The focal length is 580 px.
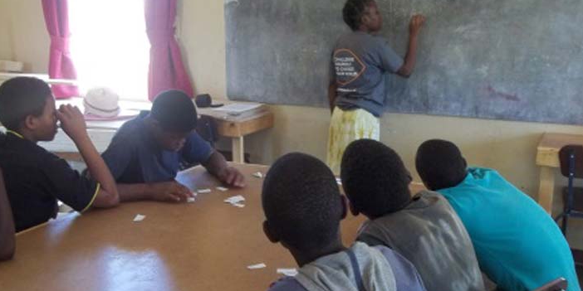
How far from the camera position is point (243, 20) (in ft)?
14.9

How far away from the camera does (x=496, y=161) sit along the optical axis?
387 cm

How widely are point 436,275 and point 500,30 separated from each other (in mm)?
2672

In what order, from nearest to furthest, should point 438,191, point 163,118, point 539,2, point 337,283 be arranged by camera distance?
point 337,283, point 438,191, point 163,118, point 539,2

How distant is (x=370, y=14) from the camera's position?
3.75m

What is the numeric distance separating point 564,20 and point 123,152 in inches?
106

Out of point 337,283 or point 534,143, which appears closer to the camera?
point 337,283

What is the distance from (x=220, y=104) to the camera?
15.0ft

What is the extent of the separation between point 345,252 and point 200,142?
1702mm

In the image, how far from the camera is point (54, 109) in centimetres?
213

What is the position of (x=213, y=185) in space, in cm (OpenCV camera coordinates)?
(-33, 17, 246)

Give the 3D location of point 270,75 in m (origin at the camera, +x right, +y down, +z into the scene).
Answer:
(-0.17, -0.54, 4.54)

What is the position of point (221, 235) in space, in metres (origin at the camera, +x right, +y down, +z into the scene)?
(-0.23, 0.29, 1.90)

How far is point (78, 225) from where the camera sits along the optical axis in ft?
6.50

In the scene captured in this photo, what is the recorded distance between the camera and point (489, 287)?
6.59 ft

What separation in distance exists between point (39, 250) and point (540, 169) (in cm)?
306

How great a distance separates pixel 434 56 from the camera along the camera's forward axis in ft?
12.7

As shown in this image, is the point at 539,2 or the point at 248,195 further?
the point at 539,2

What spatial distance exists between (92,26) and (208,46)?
4.74ft

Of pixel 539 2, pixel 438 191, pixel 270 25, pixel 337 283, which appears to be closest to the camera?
pixel 337 283

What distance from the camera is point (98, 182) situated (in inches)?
83.4

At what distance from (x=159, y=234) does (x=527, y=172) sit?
108 inches

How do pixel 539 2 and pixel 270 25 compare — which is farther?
pixel 270 25
